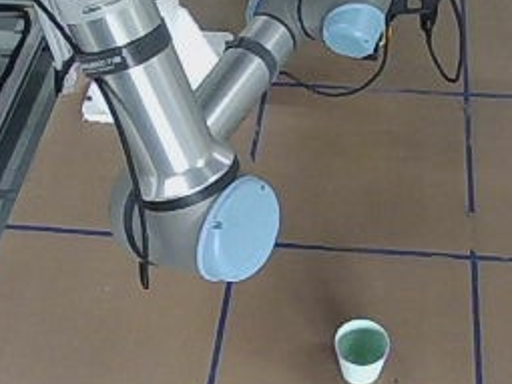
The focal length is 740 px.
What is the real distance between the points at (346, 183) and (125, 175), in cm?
51.8
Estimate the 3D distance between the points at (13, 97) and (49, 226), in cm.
149.3
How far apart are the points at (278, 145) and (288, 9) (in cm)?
36.5
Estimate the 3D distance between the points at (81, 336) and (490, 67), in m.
0.95
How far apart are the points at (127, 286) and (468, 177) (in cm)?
62.6
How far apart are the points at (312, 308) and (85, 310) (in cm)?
36.0
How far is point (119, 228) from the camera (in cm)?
85.9
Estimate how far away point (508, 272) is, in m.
1.22
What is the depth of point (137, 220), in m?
0.83
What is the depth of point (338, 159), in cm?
136.1
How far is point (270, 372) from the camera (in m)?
1.12
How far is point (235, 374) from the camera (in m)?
1.11
